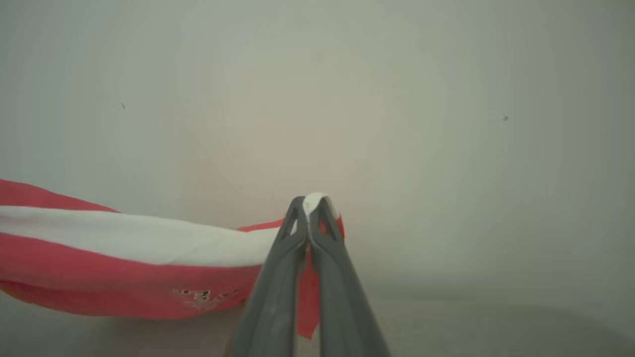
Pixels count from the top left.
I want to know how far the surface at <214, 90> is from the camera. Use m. 0.368 m or so.
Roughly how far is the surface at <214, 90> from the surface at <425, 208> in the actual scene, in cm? Approximately 37.1 cm.
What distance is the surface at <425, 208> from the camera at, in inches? It's roughly 14.7 in from the lens.
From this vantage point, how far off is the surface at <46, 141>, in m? Estimated at 0.472 m.
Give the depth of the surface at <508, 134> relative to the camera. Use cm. Close to 31.4 cm.
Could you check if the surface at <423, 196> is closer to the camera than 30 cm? no
